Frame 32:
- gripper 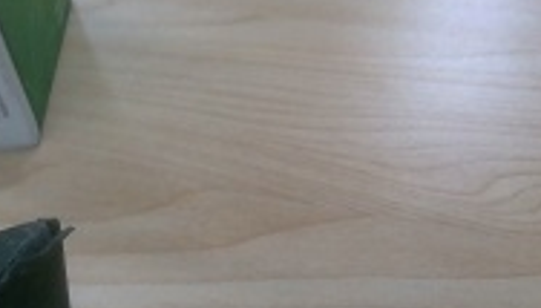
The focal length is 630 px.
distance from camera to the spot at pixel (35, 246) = 8.4 centimetres
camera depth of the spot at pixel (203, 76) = 24.6 centimetres
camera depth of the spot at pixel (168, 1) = 28.1 centimetres
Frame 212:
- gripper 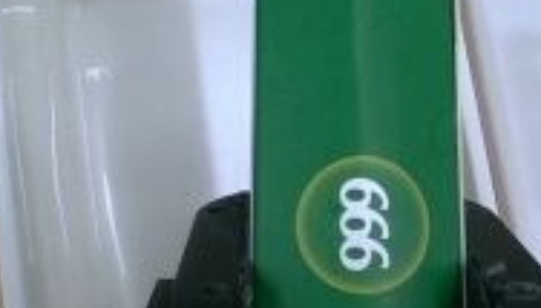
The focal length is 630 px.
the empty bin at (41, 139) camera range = 33.4 centimetres
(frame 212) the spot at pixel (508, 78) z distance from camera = 35.4 centimetres
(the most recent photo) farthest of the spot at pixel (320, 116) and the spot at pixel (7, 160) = the spot at pixel (7, 160)
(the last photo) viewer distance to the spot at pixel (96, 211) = 33.8 centimetres
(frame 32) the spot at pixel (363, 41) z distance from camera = 25.7 centimetres
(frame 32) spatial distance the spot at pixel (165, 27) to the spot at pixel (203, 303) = 13.5 centimetres
